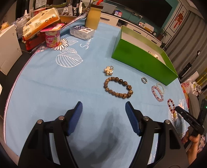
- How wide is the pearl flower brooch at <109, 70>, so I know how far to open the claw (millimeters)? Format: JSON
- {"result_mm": 23}
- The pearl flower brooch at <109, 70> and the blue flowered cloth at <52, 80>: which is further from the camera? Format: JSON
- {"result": "pearl flower brooch"}
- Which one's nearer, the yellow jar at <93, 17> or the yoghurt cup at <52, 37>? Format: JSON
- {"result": "yoghurt cup"}
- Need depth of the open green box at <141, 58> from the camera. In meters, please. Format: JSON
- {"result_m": 0.211}
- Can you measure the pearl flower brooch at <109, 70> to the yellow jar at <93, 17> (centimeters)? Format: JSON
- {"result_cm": 30.0}
